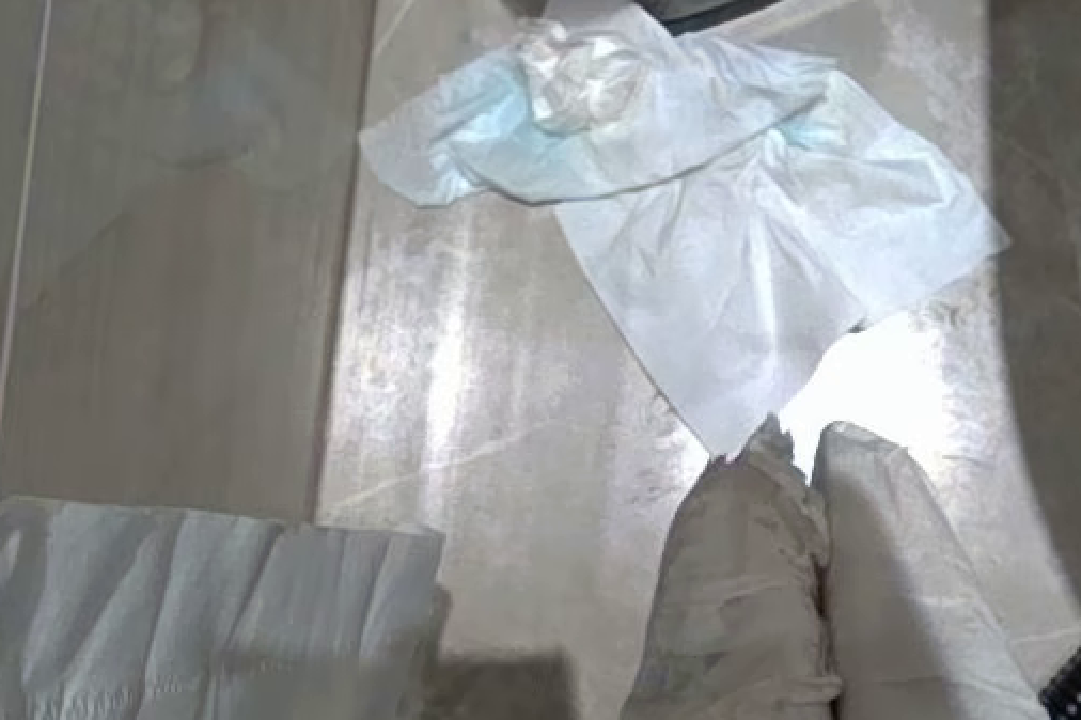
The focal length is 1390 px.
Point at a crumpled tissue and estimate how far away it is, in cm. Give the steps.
Position in the image: (693, 210)
Endpoints: (596, 296), (795, 51)
Span in pixels = √((795 - 596)² + (296 - 51)²) = 316 px
Physical span ≈ 13.9 cm
Distance = focal length × physical span / span in pixels = 1390 × 13.9 / 316 = 61.1 cm
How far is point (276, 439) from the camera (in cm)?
56.0
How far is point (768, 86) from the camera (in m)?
0.606
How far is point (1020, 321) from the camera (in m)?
0.618
